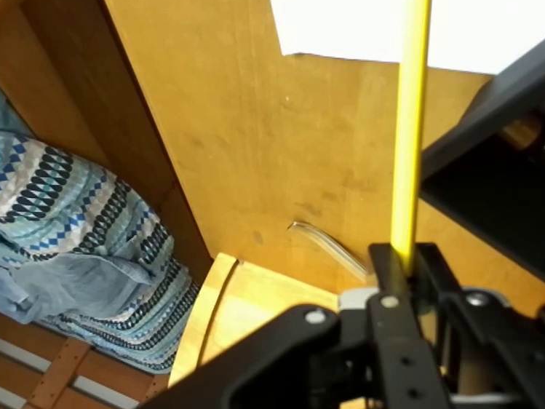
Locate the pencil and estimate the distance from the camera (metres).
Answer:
(412, 110), 0.140 metres

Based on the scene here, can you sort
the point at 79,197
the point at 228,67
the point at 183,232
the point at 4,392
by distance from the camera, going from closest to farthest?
the point at 228,67 < the point at 79,197 < the point at 183,232 < the point at 4,392

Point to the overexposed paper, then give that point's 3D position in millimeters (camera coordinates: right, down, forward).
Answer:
[345,1], at (28, -77, 203)

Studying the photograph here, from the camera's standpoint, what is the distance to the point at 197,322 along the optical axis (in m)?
0.453

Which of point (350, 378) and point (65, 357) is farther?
point (65, 357)

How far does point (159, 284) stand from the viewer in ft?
6.730

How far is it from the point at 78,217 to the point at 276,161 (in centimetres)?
126.0

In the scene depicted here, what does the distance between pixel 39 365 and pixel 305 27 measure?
3.015m

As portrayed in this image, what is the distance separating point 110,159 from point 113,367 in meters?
1.612

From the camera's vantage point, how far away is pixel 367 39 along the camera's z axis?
0.702 ft

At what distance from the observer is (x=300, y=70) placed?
24.6 centimetres

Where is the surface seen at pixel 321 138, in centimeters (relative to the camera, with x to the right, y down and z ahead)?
(2.6, -3.5, 28.2)

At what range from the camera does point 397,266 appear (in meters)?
0.147

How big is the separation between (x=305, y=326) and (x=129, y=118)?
1.688 m

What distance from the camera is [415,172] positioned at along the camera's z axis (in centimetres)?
14.8

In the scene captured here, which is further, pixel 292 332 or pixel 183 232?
pixel 183 232

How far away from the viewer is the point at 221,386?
9.6 cm

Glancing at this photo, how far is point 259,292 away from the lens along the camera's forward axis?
0.462 metres

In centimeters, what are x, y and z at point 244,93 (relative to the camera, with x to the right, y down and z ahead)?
(-1.4, -5.7, 27.8)
